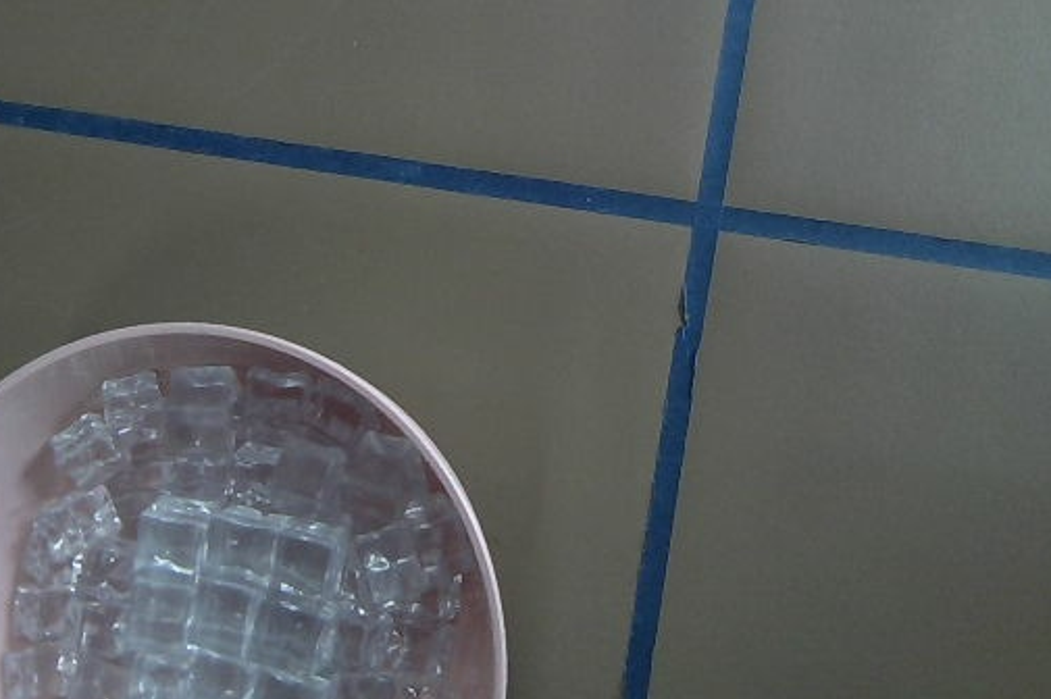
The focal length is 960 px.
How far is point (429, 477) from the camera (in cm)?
33.4
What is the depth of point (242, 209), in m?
0.40
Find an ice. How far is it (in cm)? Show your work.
Location: (34, 670)
Edges: (3, 680), (69, 668)
Size in pixels = √((69 - 3)² + (680 - 668)²) = 67 px
True size ≈ 2.4 cm
Depth = focal length × true size / size in pixels = 960 × 2.4 / 67 = 34.4 cm
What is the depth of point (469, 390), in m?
0.39
